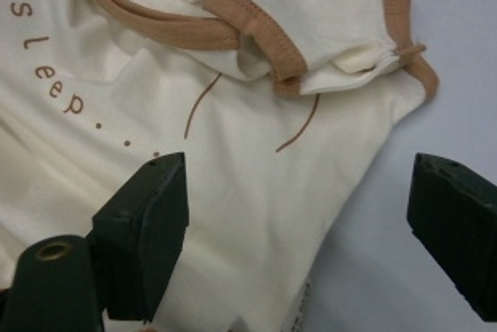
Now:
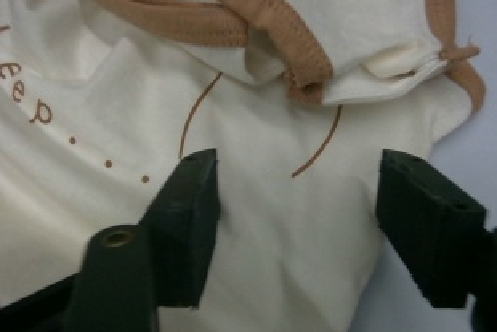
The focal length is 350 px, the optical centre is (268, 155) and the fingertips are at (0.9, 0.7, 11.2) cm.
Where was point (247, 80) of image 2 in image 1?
[240, 77]
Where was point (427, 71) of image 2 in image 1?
[383, 65]
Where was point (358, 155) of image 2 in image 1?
[332, 134]
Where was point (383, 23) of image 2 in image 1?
[349, 29]
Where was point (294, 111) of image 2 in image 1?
[278, 101]
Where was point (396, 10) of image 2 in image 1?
[360, 19]
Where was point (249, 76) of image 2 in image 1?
[241, 73]
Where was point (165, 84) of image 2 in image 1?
[175, 82]
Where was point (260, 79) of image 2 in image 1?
[251, 76]
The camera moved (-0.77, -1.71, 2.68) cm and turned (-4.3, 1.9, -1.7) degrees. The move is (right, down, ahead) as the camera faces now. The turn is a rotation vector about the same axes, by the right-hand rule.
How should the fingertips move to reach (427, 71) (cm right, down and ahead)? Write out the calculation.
Match in image 1: (383, 65)
Lens distortion: small
With the camera's turn undone = (383, 65) rotated by (4.3, -1.9, 1.7) degrees = (376, 41)
Parallax in x = 376 - 427 = -51 px
Pixels from centre = 376 - 268 = 108 px
Depth = (focal length × move right - pixels from centre × move ahead) / parallax = (350 × (-0.77) - 108 × 2.68) / (-51) = (-269.5 - 289.44) / (-51) = -558.94 / (-51) = 11.0 cm
Right of the camera = (x - centre x) × depth / focal length = (427 - 268) × 11.0 / 350 = 5.0 cm
Down from the camera = (y - centre y) × depth / focal length = (71 - 155) × 11.0 / 350 = -2.6 cm
Offset = (right, down, depth) - fingertips = (5.0, -2.6, 11.0) - (0.9, 0.7, 11.2) = (4.1, -3.3, -0.2) cm
Between the fingers? no
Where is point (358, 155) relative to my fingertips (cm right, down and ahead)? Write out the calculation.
Match in image 1: (332, 134)
Lens distortion: small
With the camera's turn undone = (332, 134) rotated by (4.3, -1.9, 1.7) degrees = (321, 109)
Parallax in y = 109 - 155 = -46 px
Pixels from centre = 109 - 155 = -46 px
Depth = (focal length × move down - pixels from centre × move ahead) / parallax = (350 × (-1.71) - (-46) × 2.68) / (-46) = (-598.5 - (-123.28)) / (-46) = -475.22 / (-46) = 10.3 cm
Right of the camera = (x - centre x) × depth / focal length = (358 - 268) × 10.3 / 350 = 2.6 cm
Down from the camera = (y - centre y) × depth / focal length = (155 - 155) × 10.3 / 350 = 0.0 cm
Offset = (right, down, depth) - fingertips = (2.6, 0.0, 10.3) - (0.9, 0.7, 11.2) = (1.7, -0.7, -0.9) cm
Between the fingers? yes
